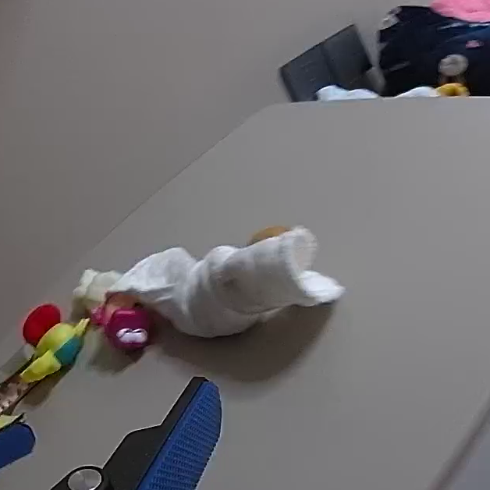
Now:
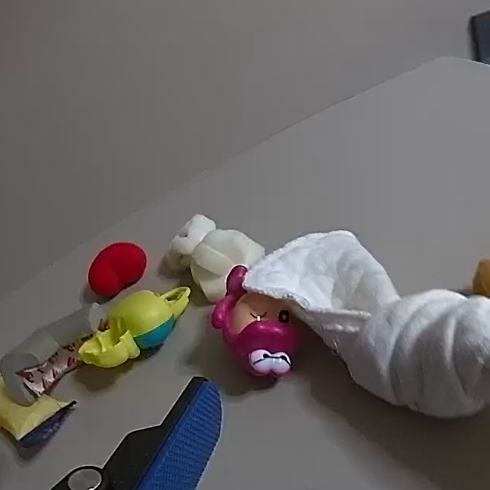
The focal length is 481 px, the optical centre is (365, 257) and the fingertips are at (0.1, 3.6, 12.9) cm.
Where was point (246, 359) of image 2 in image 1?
[116, 338]
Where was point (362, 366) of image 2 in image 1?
[178, 318]
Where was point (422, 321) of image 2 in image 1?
[196, 271]
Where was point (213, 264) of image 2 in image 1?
[98, 295]
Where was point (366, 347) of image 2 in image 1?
[176, 304]
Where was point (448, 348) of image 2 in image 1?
[206, 280]
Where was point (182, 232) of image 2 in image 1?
[78, 284]
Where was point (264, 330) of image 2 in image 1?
[122, 314]
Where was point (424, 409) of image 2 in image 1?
[217, 331]
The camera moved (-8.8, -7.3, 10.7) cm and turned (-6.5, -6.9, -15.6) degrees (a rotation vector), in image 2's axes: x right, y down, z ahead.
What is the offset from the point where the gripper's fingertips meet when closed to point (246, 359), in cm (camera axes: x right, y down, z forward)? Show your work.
In image 1: (116, 338)
Lens distortion: significant, but it mostly cancels in the depth
Corrected for the turn = (116, 338) rotated by (6.5, 6.9, 15.6) degrees = (181, 222)
Shift in y = 222 - 359 = -137 px
Pixels from centre = 222 - 257 = -35 px
Depth = (focal length * move down - pixels from centre * move ahead) / shift = (481 * (-7.3) - (-35) * 10.7) / (-137) = (-3511.3 - (-374.5)) / (-137) = -3136.8 / (-137) = 22.9 cm
Right of the camera ~ -5.9 cm
Down from the camera ~ 5.0 cm
From the fingertips = (right, down, depth) - fingertips = (-5.9, 5.0, 22.9) - (0.1, 3.6, 12.9) = (-6.0, 1.4, 10.0) cm
Is that point where the fingertips would close? no
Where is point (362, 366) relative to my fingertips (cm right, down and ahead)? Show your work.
In image 1: (178, 318)
Lens distortion: significant, but it mostly cancels in the depth
Corrected for the turn = (178, 318) rotated by (6.5, 6.9, 15.6) degrees = (240, 220)
Shift in y = 220 - 366 = -146 px
Pixels from centre = 220 - 257 = -37 px
Depth = (focal length * move down - pixels from centre * move ahead) / shift = (481 * (-7.3) - (-37) * 10.7) / (-146) = (-3511.3 - (-395.9)) / (-146) = -3115.4 / (-146) = 21.3 cm
Right of the camera = (x - centre x) * depth / focal length = (362 - 365) * 21.3 / 481 = -0.1 cm
Down from the camera = (y - centre y) * depth / focal length = (366 - 257) * 21.3 / 481 = 4.8 cm
From the fingertips = (right, down, depth) - fingertips = (-0.1, 4.8, 21.3) - (0.1, 3.6, 12.9) = (-0.2, 1.2, 8.4) cm
Is that point where the fingertips would close? no
